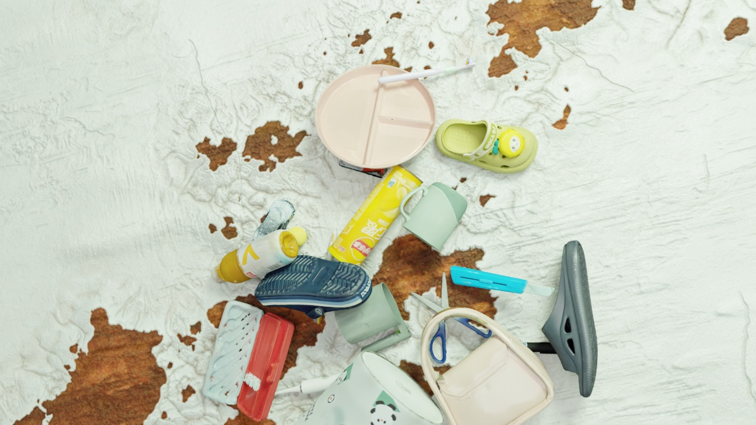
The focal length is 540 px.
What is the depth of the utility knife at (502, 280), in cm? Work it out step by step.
Opposite edges: (450, 274), (552, 292)
True size across the line of sight ≈ 18.7 cm
Apparent size = √((552 − 450)² + (292 − 274)²) = 104 px
Depth = focal length × true size ÷ apparent size = 540 × 18.7 ÷ 104 = 97.1 cm
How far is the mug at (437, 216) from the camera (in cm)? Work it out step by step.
Opposite edges: (448, 186), (416, 236)
True size across the line of sight ≈ 11.0 cm
Apparent size = √((448 − 416)² + (236 − 186)²) = 59 px
Depth = focal length × true size ÷ apparent size = 540 × 11.0 ÷ 59 = 100.7 cm
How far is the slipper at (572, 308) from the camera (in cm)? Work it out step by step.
Opposite edges: (566, 243), (588, 397)
True size across the line of sight ≈ 27.5 cm
Apparent size = √((588 − 566)² + (397 − 243)²) = 156 px
Depth = focal length × true size ÷ apparent size = 540 × 27.5 ÷ 156 = 95.2 cm
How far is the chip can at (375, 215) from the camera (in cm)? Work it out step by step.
Opposite edges: (408, 171), (340, 261)
True size across the line of sight ≈ 21.3 cm
Apparent size = √((408 − 340)² + (261 − 171)²) = 113 px
Depth = focal length × true size ÷ apparent size = 540 × 21.3 ÷ 113 = 101.8 cm
